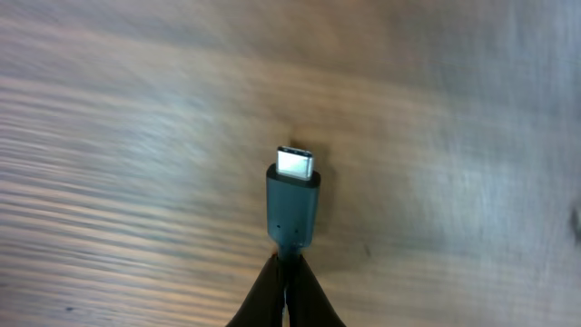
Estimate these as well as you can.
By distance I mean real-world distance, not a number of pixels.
As the crow flies, the point at column 536, row 288 to the point at column 30, row 194 is 6.2 inches.
Between the point at column 388, row 188 and the point at column 516, row 168, the distance is 1.1 inches.
From the lens, the point at column 174, row 132 is about 2.7 inches away.
The distance from the camera to the point at column 393, row 196 is 2.9 inches.
